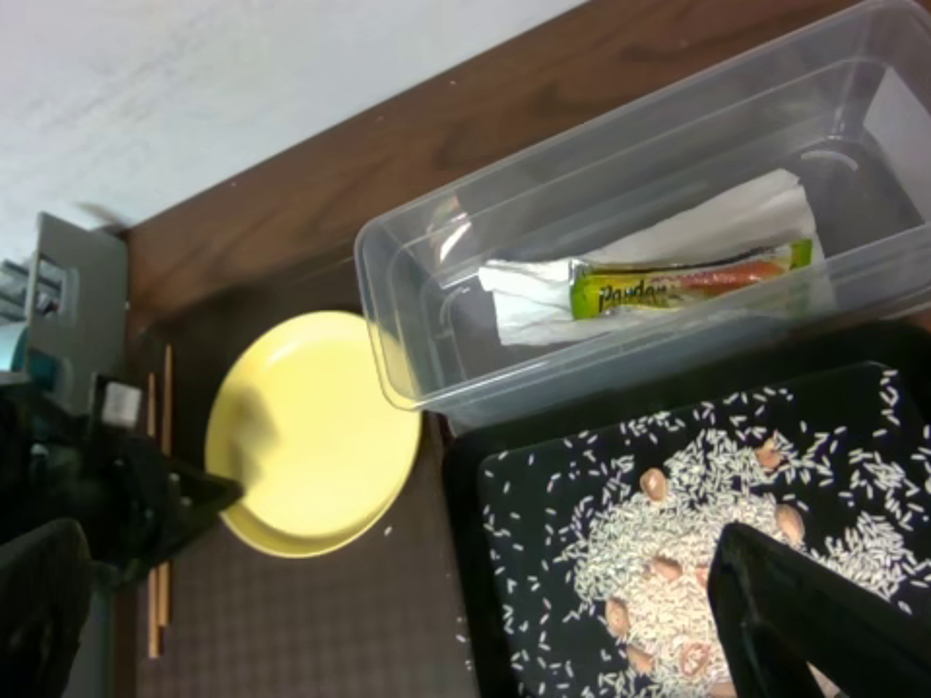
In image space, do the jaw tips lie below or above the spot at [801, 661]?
Above.

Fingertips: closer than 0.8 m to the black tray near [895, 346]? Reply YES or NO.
YES.

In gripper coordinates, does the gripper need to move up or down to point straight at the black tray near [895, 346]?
Down.

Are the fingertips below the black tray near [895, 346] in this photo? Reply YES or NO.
YES.

